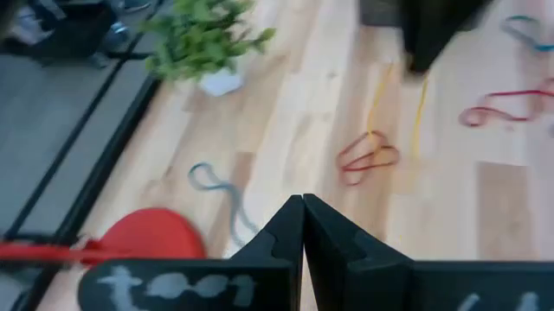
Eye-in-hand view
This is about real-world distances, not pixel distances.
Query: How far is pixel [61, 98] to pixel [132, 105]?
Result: 204.0 cm.
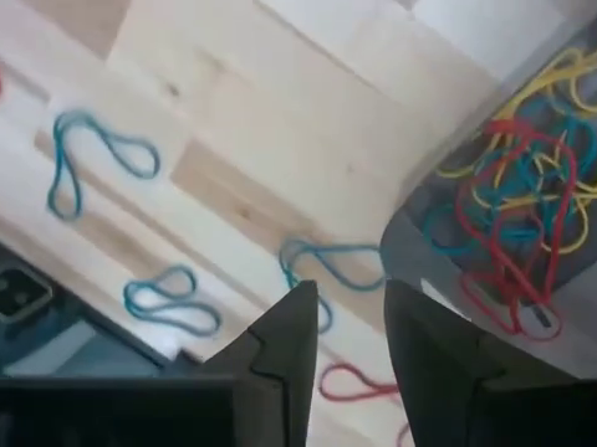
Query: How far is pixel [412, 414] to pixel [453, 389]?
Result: 2.4 cm.
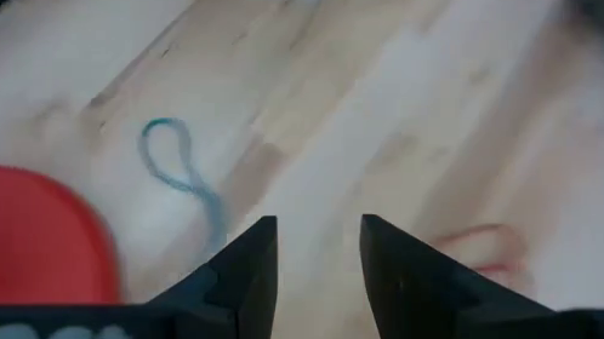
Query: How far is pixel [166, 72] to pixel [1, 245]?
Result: 14.5 cm.
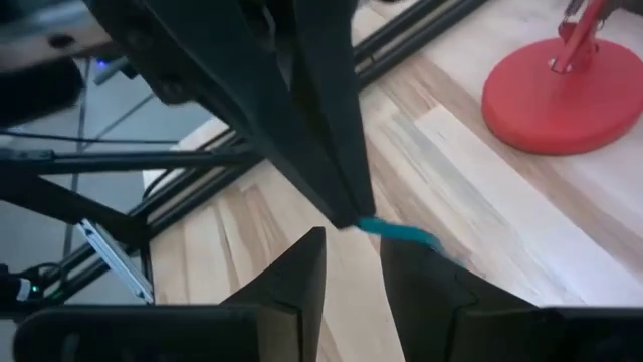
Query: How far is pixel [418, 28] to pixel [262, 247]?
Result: 40.0 cm.
